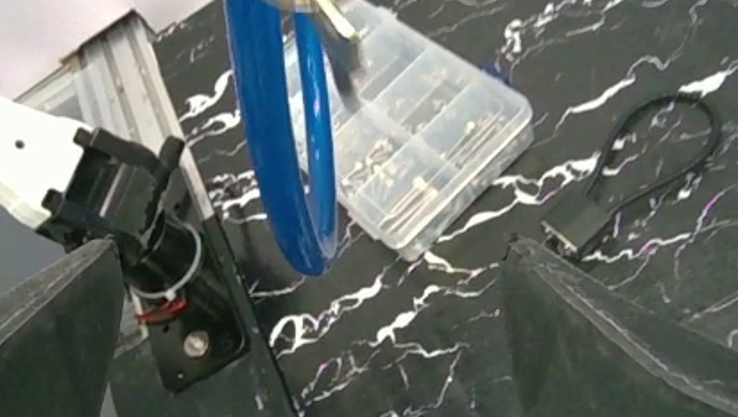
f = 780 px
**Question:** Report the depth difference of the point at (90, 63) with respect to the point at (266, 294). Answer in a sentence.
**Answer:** The depth of the point at (90, 63) minus the depth of the point at (266, 294) comes out to 21.4 centimetres.

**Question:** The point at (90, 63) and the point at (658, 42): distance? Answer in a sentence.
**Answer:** From the point at (90, 63) to the point at (658, 42) it is 54.7 centimetres.

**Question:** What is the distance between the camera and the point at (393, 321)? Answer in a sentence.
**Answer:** Seen from the camera, the point at (393, 321) lies at a depth of 52.5 centimetres.

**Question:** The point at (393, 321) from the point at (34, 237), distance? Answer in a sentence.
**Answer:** The segment joining the point at (393, 321) and the point at (34, 237) has a length of 35.9 centimetres.

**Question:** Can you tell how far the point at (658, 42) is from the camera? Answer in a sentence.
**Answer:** The distance between the lens and the point at (658, 42) is 55.7 centimetres.

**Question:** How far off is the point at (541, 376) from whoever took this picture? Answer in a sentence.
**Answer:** Looking through the camera, the point at (541, 376) is about 12.5 centimetres away.

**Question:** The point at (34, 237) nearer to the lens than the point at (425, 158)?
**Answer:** No

